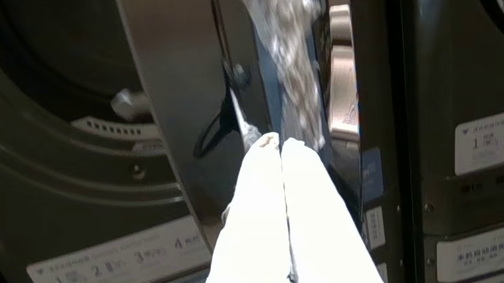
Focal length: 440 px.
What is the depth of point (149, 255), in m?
0.69
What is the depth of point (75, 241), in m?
0.65
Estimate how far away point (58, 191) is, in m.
0.62
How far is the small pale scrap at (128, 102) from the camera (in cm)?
60.5
